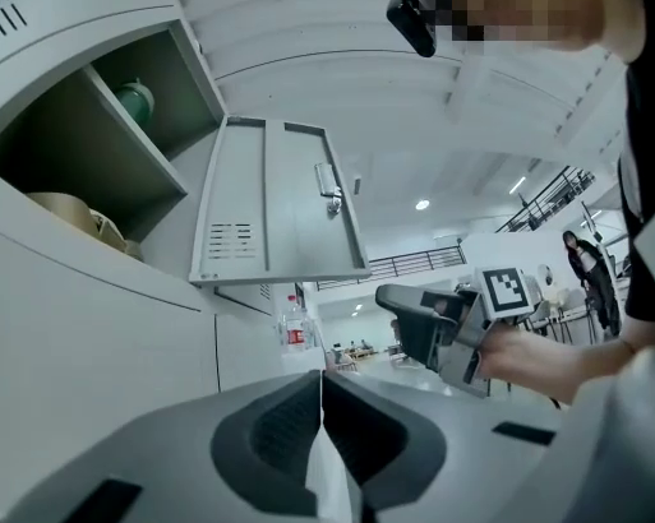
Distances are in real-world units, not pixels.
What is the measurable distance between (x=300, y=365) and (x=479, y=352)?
52.0cm

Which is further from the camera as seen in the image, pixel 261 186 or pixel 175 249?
pixel 261 186

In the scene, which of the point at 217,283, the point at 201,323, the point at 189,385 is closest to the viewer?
the point at 189,385

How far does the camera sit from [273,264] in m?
0.267

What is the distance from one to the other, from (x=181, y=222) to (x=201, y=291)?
0.137 meters

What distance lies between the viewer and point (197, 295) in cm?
20.8

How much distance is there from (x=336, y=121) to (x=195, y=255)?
1.627 metres

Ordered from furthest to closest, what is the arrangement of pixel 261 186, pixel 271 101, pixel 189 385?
pixel 271 101 → pixel 261 186 → pixel 189 385

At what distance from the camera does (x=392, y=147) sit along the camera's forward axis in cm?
154.1

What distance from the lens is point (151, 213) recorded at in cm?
28.0

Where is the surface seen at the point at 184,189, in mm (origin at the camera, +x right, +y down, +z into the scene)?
(-255, -135, 290)

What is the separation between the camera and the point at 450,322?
0.667ft

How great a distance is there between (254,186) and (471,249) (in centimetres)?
751.5

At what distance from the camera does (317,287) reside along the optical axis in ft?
20.326

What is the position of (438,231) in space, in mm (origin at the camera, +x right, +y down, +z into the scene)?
(3913, -1097, 6345)

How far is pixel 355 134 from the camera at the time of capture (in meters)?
1.434

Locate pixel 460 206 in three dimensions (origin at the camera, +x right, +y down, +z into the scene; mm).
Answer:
(4322, -1860, 5594)

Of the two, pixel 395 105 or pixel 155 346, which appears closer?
pixel 155 346

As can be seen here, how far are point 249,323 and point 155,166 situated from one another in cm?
32.0

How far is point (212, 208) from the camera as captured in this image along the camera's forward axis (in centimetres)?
28.2

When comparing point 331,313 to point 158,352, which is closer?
point 158,352

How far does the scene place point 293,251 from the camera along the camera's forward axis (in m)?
0.287

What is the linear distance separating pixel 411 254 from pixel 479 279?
6.582m
